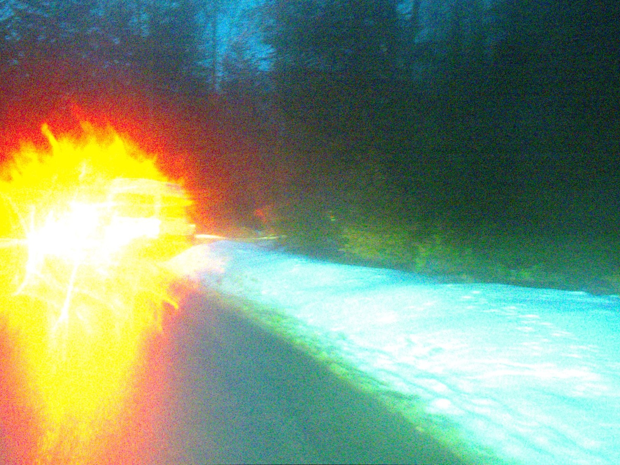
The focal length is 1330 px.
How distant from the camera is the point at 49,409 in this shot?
10.1m

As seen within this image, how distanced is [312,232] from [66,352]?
75.3 feet

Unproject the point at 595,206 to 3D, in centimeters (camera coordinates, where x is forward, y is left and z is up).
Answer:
(1994, -429, 38)

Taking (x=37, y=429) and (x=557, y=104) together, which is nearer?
(x=37, y=429)

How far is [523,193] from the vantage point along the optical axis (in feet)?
66.0

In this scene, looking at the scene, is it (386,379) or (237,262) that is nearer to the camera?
(386,379)

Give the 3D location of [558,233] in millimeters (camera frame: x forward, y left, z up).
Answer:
(20402, -3812, -16)

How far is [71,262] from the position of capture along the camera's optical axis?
25893 millimetres

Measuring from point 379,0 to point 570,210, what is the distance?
15.5 metres

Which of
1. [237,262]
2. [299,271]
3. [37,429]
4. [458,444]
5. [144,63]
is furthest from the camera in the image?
[144,63]

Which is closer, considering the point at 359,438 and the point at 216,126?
the point at 359,438

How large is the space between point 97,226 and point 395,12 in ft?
36.3

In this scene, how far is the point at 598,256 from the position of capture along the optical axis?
19.8 metres

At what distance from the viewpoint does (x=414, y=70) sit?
36.4 m

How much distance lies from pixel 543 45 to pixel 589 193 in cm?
233

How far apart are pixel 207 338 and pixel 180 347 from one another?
784 mm

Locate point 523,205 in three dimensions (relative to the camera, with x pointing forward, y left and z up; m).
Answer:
(19.60, -3.15, 0.39)

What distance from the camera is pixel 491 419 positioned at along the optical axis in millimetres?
9332

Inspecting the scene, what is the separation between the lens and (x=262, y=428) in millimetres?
9224

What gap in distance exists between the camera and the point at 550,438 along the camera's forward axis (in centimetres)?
855

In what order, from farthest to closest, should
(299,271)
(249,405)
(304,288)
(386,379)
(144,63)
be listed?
(144,63) → (299,271) → (304,288) → (386,379) → (249,405)

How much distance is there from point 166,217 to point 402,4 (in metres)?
15.4

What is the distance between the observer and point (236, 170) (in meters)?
74.2
